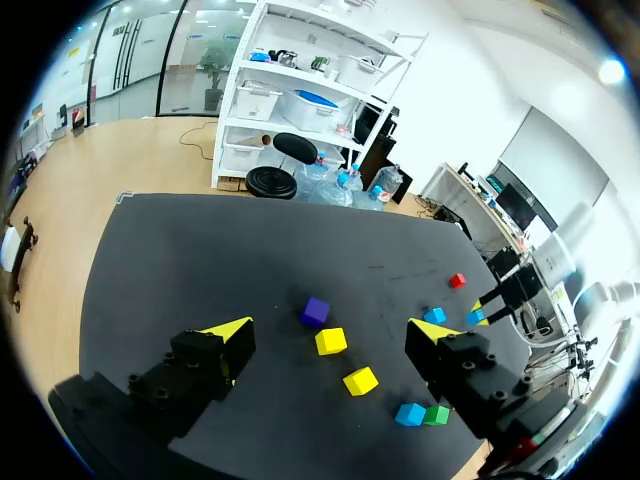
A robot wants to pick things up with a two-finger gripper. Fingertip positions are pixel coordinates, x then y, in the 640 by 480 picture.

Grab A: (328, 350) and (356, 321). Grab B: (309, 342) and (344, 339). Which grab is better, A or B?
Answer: B

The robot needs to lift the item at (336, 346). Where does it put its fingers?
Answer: [[306, 355], [352, 344]]

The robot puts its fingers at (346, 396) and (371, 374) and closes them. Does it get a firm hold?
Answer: Yes

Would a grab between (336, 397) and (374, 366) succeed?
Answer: Yes

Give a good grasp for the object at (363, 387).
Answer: [[332, 374], [380, 389]]

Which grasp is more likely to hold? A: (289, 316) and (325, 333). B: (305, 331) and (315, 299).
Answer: B

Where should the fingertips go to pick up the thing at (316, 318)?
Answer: [[295, 307], [328, 323]]

